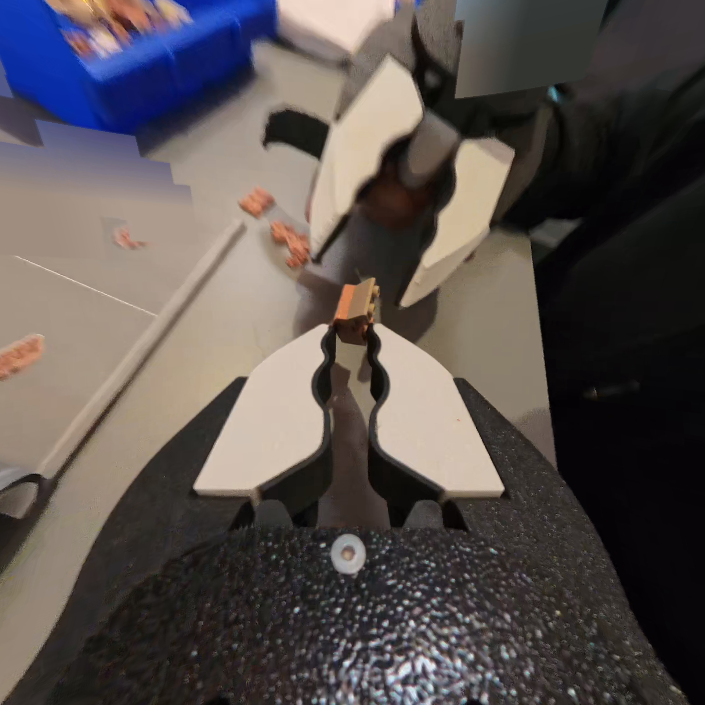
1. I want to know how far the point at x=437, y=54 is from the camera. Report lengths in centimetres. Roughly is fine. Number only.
13
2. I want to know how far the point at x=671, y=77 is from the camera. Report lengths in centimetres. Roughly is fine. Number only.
25
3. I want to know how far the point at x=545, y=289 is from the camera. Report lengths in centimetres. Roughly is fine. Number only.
30
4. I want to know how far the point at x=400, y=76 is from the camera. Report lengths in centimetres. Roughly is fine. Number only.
13
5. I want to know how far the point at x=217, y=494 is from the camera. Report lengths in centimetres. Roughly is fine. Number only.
6
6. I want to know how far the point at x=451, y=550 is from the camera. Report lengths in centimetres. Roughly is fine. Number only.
5
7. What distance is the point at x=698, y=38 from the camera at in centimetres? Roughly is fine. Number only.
50
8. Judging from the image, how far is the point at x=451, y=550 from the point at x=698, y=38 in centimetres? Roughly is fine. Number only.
91
